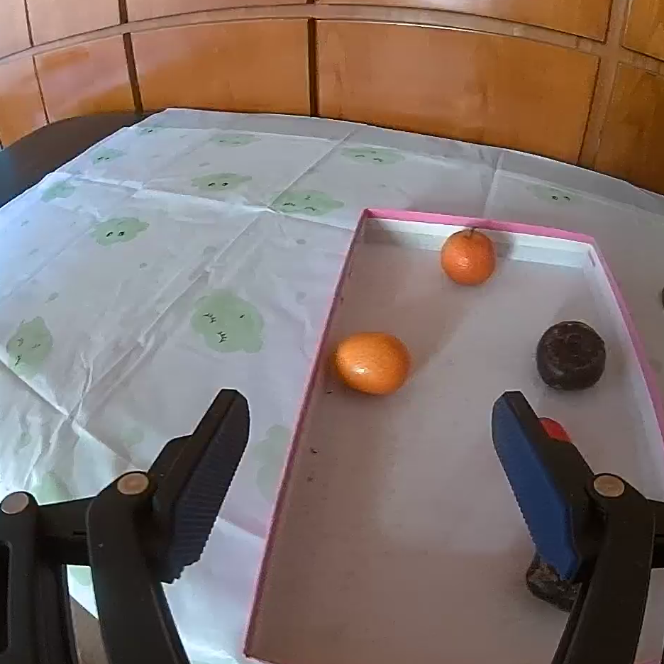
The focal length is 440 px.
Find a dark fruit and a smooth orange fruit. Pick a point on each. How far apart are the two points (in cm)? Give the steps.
Dark fruit: at (571, 350), depth ≈ 23.3 cm
Smooth orange fruit: at (370, 362), depth ≈ 22.0 cm
Difference across the image ≈ 11.7 cm
Depth difference = 23.3 − 22.0 = 1.3 cm
Straight-line distance = √(difference across the image² + depth difference²) = √(11.7² + 1.3²) = 11.8 cm
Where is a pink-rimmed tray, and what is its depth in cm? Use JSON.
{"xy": [398, 545], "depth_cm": 17.2}
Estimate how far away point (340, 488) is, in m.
0.194
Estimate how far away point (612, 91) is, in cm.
44.0
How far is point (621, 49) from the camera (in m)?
0.405
